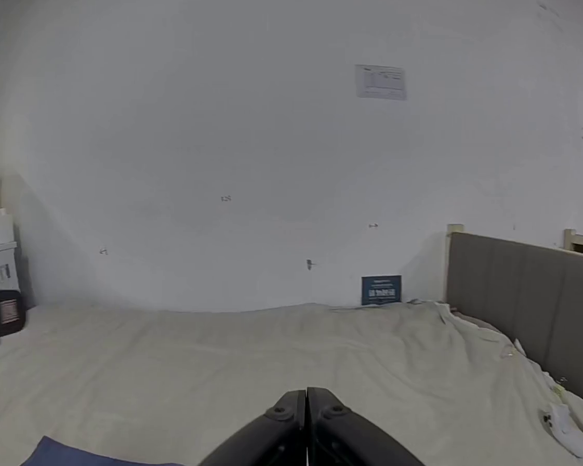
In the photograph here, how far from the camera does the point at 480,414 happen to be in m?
0.400

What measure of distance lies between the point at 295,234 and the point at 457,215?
719mm

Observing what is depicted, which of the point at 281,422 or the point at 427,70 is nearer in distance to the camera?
the point at 281,422

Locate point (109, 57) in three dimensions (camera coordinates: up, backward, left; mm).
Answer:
(915, -1169, 934)

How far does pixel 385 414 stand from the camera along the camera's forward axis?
462 mm

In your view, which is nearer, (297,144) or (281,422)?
(281,422)

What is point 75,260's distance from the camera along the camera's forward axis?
1.245 m

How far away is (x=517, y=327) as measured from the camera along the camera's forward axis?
1.955 feet

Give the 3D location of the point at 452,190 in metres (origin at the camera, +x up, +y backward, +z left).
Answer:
(0.199, -1.163, -0.700)

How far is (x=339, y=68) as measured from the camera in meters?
1.146

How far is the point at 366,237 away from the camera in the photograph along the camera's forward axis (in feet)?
3.910

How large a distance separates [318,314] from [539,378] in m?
0.768

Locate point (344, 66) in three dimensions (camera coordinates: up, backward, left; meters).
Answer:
(0.724, -1.145, -0.216)

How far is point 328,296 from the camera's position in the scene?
3.967 feet

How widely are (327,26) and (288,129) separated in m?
0.540

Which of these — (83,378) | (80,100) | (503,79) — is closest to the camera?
(83,378)

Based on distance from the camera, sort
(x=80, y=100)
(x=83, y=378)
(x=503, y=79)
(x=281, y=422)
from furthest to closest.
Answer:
(x=80, y=100)
(x=503, y=79)
(x=83, y=378)
(x=281, y=422)

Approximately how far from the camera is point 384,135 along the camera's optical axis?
1162mm

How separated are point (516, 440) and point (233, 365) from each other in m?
0.655

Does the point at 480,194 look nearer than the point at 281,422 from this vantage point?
No

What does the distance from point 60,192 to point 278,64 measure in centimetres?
123.1

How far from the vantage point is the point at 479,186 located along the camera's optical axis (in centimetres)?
115.6

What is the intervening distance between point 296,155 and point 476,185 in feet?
2.668
